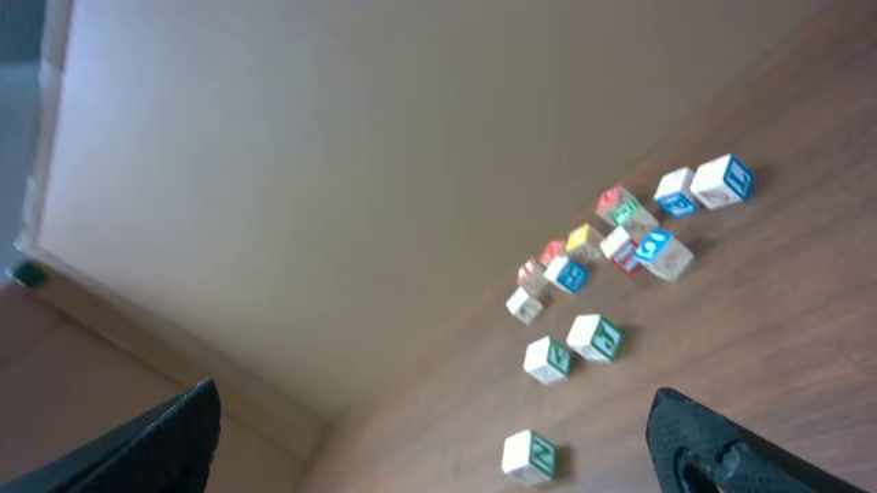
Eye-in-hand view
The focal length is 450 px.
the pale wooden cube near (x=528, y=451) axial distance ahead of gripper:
18.5 centimetres.
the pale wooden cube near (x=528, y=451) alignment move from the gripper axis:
7.5 centimetres right, 22.9 centimetres down.
